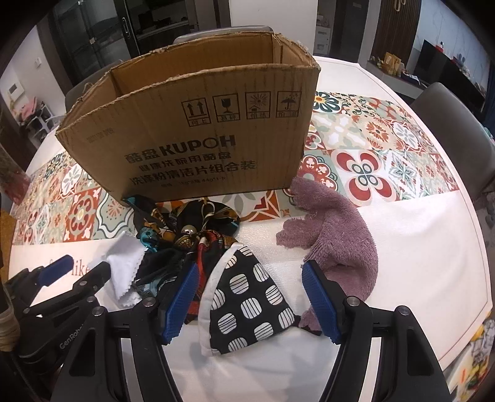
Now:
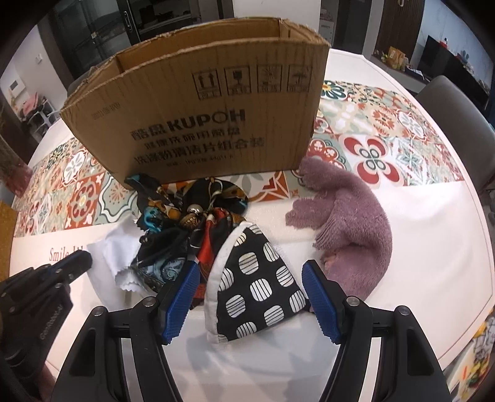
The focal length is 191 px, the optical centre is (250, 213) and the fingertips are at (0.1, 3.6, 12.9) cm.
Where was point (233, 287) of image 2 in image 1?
[225, 306]
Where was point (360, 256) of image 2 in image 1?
[347, 276]
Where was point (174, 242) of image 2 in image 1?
[169, 262]
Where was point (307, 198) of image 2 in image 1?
[297, 218]
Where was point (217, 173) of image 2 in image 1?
[210, 192]
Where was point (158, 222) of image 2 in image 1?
[154, 243]
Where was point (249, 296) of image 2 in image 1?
[240, 314]
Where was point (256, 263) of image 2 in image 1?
[246, 284]
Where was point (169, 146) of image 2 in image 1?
[162, 169]
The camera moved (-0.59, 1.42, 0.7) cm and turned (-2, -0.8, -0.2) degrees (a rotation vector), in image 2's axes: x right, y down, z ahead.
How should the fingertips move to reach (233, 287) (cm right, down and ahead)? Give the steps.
In image 1: (225, 306)
Lens distortion: too large to triangulate
Depth ≈ 13.5 cm
Right of the camera ≈ -1.3 cm
Down from the camera ≈ 5.5 cm
From the fingertips = (right, down, depth) − fingertips = (-1.3, 5.5, 13.5) − (0.1, 3.6, 12.9) = (-1.4, 1.9, 0.6) cm
Between the fingers? no
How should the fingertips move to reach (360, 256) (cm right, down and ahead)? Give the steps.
In image 1: (347, 276)
Lens distortion: too large to triangulate
Depth ≈ 14.1 cm
Right of the camera ≈ 9.4 cm
Down from the camera ≈ 3.7 cm
From the fingertips = (right, down, depth) − fingertips = (9.4, 3.7, 14.1) − (0.1, 3.6, 12.9) = (9.3, 0.1, 1.2) cm
Between the fingers? no
